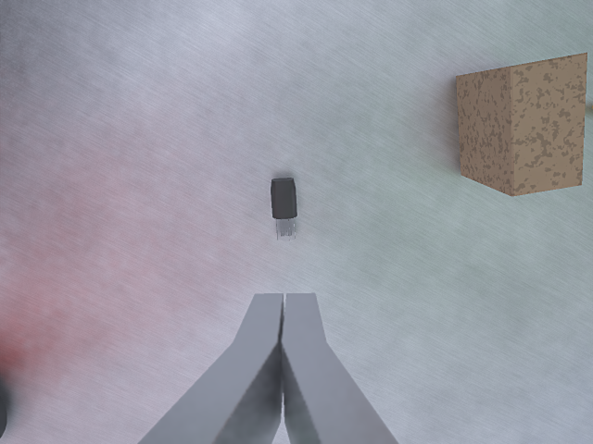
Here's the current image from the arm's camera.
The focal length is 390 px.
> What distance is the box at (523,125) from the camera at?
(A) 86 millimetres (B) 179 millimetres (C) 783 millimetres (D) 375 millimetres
(B)
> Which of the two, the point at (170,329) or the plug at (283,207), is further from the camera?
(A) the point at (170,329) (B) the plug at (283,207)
(A)
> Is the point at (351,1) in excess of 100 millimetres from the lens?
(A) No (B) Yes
(B)
